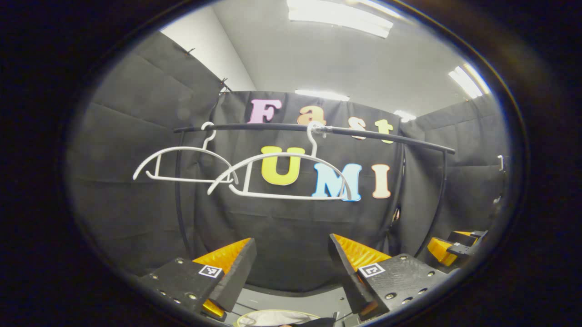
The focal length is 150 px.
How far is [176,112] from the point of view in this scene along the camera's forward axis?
0.789m

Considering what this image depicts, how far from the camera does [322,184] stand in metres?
1.071

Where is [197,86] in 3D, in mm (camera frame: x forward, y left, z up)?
(955, 874, 847)

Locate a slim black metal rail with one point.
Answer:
(386, 137)

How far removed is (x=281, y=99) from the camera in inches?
49.68

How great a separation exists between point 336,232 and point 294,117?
1128mm

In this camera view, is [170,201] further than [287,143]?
No

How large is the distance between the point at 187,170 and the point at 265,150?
0.693 metres

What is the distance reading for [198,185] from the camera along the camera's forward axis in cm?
103.6

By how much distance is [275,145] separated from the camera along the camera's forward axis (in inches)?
45.24

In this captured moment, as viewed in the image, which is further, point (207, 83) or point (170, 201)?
point (207, 83)

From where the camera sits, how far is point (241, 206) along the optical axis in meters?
1.007

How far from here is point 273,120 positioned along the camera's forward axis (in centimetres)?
122.6

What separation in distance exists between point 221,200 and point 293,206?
0.562 metres

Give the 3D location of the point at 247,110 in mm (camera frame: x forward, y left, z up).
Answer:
(1256, 417, 602)

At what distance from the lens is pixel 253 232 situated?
3.181 ft

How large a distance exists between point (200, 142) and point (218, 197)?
1.887ft

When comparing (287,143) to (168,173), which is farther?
(287,143)
